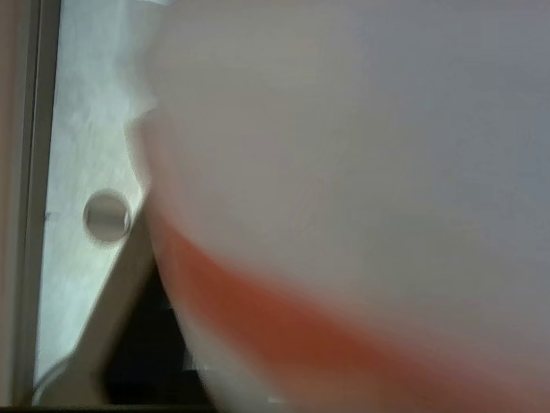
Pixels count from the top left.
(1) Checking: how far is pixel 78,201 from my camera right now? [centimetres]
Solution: about 40.3 centimetres
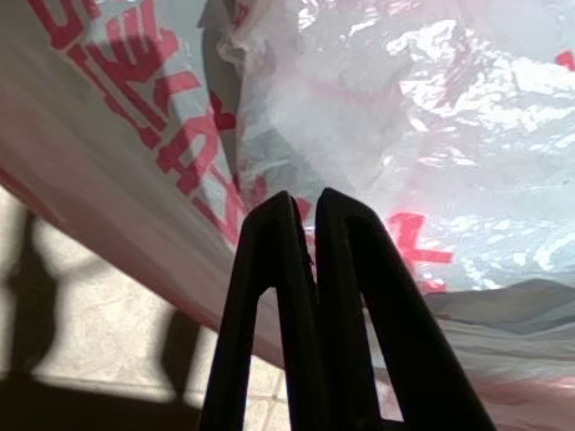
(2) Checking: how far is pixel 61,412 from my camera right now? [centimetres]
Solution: about 50.8 centimetres
